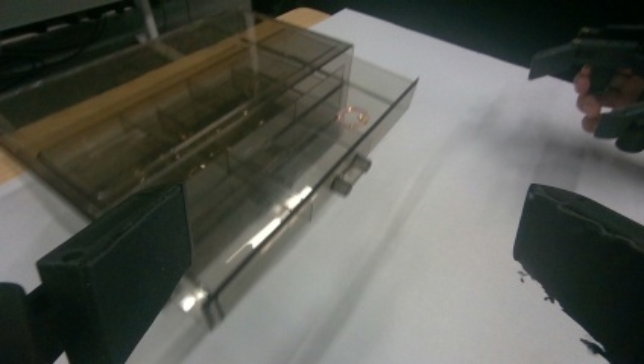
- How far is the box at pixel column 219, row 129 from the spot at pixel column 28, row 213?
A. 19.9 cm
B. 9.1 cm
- A. 19.9 cm
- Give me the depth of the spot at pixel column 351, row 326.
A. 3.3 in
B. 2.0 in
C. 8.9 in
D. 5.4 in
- C. 8.9 in
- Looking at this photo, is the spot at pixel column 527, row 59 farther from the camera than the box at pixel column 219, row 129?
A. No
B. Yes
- B. Yes
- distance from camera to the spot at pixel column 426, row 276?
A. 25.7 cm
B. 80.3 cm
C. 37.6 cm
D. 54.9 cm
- A. 25.7 cm
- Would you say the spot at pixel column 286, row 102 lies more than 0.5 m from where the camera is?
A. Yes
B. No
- B. No
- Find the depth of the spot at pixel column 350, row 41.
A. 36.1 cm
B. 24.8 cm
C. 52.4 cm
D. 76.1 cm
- C. 52.4 cm
